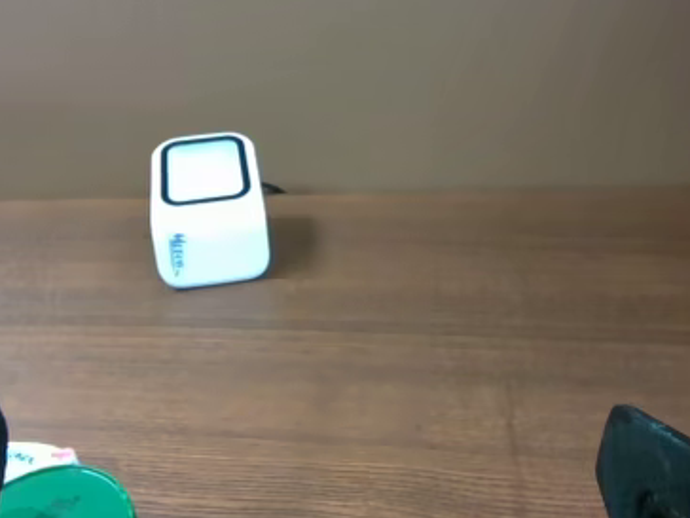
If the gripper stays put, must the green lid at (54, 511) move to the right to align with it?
Yes.
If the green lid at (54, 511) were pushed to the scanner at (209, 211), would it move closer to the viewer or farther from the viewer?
Farther.
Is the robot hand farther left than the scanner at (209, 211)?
No.
